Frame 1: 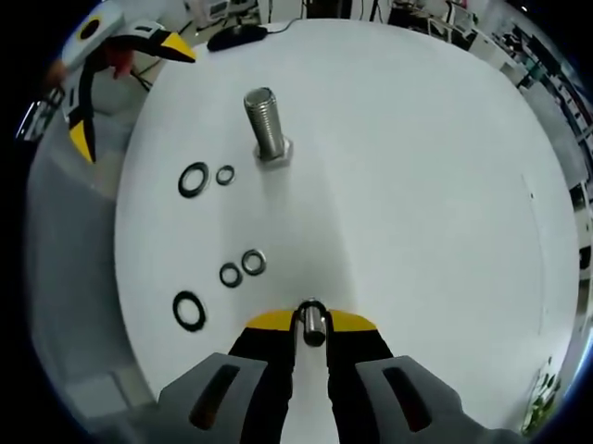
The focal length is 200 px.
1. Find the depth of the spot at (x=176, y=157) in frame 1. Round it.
0.17 meters
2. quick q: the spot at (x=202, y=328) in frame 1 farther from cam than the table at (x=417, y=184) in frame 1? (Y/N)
N
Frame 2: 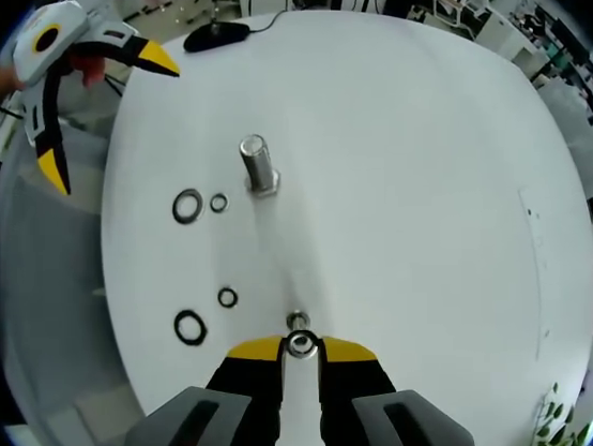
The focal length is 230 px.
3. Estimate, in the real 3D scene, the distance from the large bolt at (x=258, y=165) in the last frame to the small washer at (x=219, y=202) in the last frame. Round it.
0.07 meters
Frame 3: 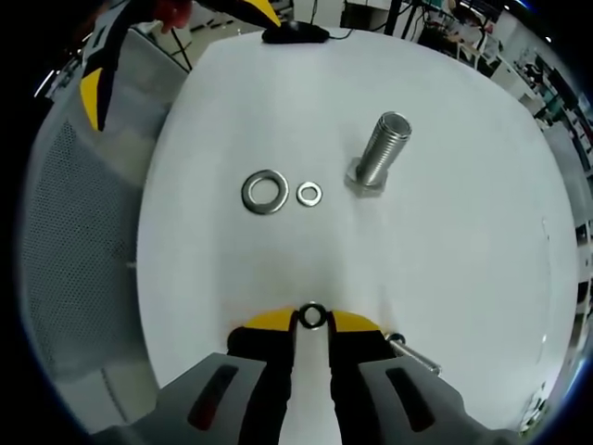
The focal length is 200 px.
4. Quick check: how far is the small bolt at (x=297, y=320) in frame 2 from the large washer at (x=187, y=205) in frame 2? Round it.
0.15 meters
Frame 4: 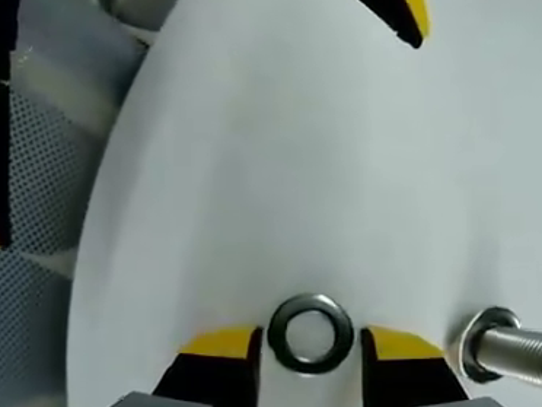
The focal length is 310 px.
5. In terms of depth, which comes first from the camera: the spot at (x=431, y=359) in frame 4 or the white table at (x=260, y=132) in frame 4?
The spot at (x=431, y=359) in frame 4
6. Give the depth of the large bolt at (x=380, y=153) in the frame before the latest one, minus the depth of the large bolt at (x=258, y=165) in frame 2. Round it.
-0.06 meters
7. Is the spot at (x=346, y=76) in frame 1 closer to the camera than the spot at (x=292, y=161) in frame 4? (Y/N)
N
